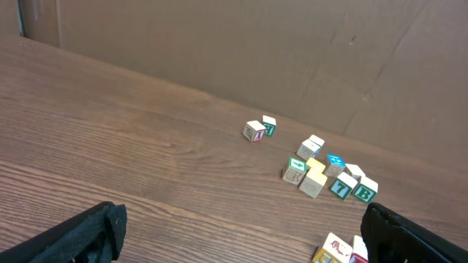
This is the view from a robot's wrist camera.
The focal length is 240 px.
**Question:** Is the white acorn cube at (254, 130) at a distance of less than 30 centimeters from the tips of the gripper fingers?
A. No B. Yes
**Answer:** A.

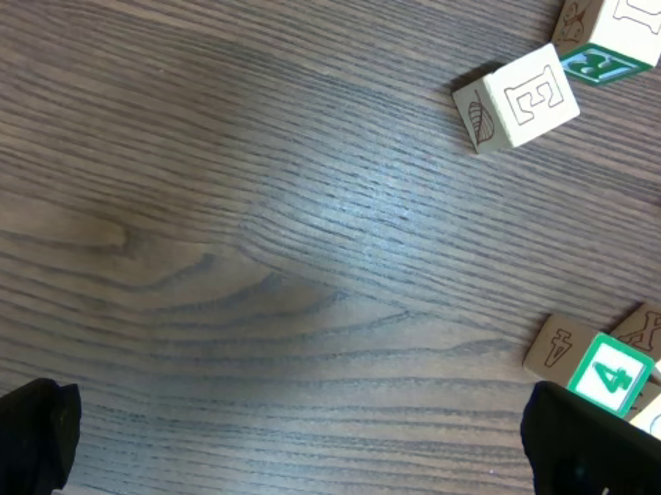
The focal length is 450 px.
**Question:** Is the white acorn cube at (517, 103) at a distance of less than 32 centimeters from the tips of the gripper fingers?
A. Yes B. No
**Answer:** A.

